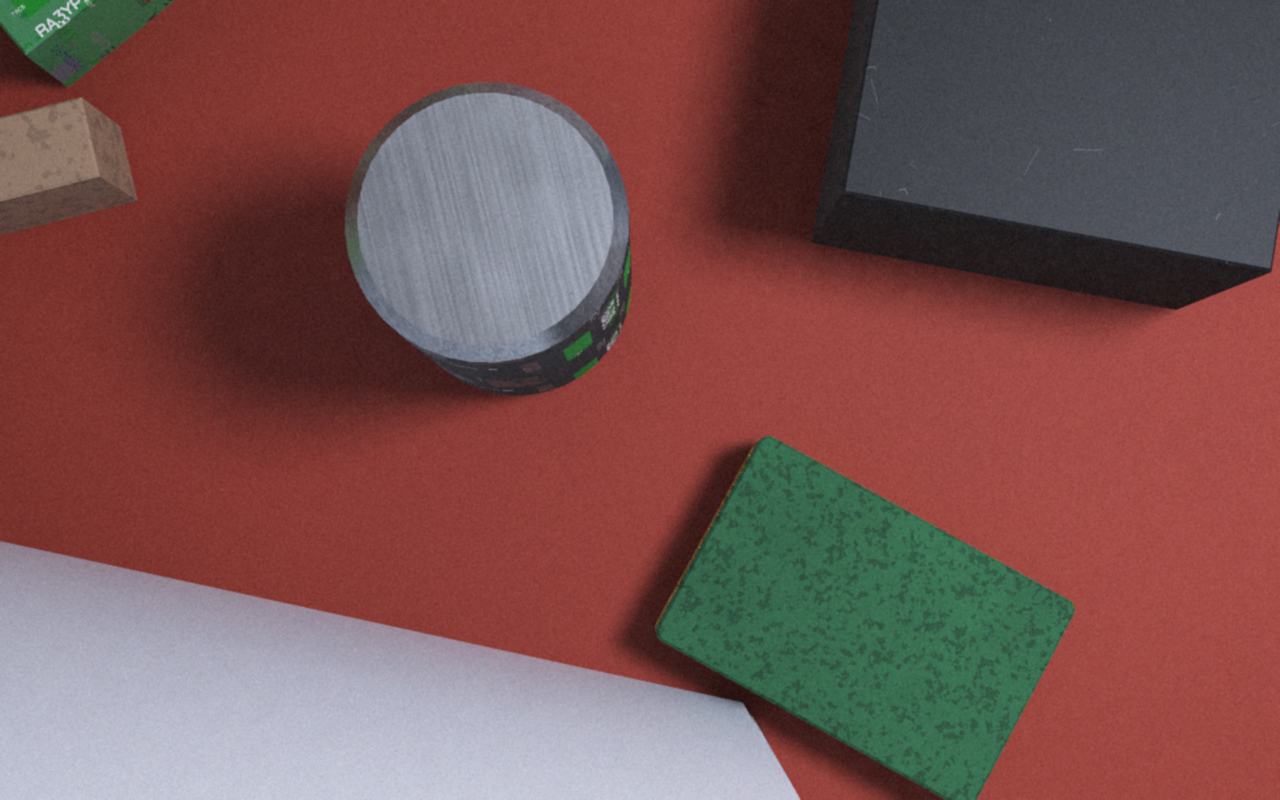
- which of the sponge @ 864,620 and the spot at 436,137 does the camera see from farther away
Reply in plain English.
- Between the spot at 436,137 and the sponge @ 864,620, the one that lies farther from the camera is the sponge @ 864,620.
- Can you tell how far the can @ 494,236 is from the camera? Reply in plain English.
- In camera coordinates, the can @ 494,236 has a depth of 15.4 inches.
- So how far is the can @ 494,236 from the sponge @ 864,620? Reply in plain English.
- The can @ 494,236 and the sponge @ 864,620 sit about 6.7 inches from each other.
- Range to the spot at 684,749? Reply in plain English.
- Relative to the camera, the spot at 684,749 sits at a depth of 14.0 inches.
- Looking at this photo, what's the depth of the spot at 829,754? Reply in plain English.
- The spot at 829,754 sits 19.2 inches from the camera.
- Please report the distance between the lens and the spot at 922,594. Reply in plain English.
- In this image, the depth of the spot at 922,594 is roughly 18.5 inches.
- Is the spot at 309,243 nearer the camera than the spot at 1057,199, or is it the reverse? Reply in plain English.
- Comparing the spot at 309,243 and the spot at 1057,199, the smaller distance from the camera belongs to the spot at 1057,199.
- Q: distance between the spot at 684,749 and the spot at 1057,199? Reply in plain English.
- The direct distance between the spot at 684,749 and the spot at 1057,199 works out to 7.4 inches.
